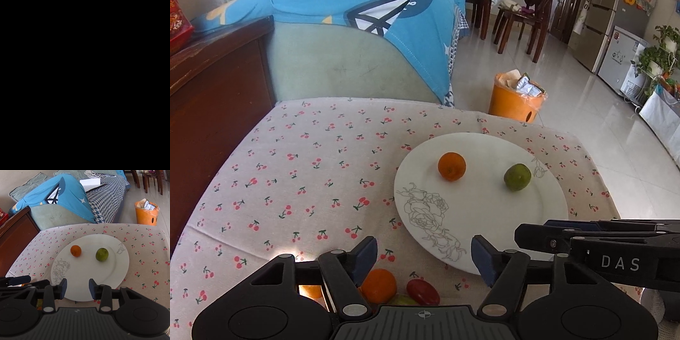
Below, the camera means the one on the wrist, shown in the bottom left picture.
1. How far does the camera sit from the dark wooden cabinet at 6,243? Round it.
35 cm
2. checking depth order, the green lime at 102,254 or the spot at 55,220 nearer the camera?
The green lime at 102,254
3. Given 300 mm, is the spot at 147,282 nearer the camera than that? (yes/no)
Yes
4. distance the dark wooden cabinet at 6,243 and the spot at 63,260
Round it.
32 cm
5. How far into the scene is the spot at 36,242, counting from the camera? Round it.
43 cm
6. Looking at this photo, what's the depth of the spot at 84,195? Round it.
31 cm
